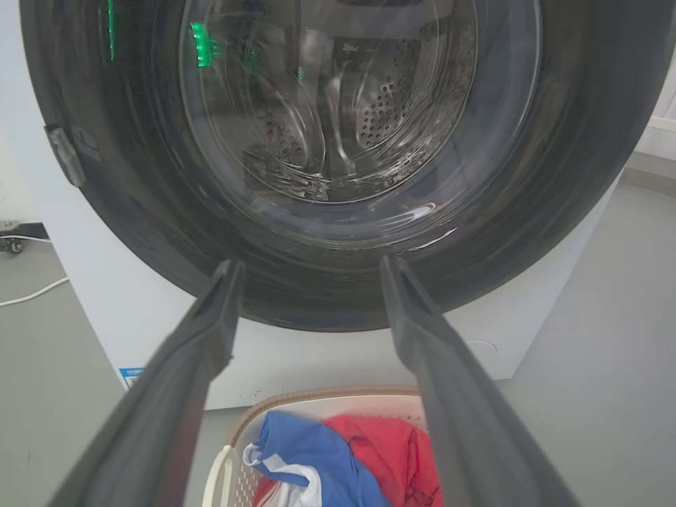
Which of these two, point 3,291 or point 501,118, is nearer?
point 501,118

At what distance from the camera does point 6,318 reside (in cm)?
69.6

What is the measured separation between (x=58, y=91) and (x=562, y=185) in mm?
421

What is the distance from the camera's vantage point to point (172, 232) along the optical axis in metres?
0.306

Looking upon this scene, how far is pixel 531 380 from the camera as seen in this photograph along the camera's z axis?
24.88 inches

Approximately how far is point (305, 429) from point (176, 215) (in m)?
0.294

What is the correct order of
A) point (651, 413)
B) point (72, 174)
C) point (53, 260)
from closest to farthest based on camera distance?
point (72, 174) < point (651, 413) < point (53, 260)

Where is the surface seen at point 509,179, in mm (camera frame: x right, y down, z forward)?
(167, -72, 336)

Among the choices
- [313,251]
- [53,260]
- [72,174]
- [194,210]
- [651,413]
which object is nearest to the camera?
[72,174]

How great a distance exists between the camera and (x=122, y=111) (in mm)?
255

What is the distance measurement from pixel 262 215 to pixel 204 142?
0.294 ft

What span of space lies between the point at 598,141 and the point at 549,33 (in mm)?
104

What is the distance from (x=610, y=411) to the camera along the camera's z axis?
58.6 cm

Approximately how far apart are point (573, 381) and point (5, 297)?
120.4cm

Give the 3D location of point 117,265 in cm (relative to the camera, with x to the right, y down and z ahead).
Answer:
(-23.1, 1.3, 35.3)

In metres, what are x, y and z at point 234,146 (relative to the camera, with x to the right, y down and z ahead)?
(-0.099, -0.104, 0.327)

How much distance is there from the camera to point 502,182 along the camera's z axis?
1.112 ft

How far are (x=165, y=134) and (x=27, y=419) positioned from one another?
568mm

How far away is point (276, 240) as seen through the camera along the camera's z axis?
353 millimetres

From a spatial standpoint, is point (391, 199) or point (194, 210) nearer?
point (194, 210)

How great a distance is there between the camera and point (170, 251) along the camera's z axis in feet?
1.030

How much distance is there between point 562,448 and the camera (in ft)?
1.753
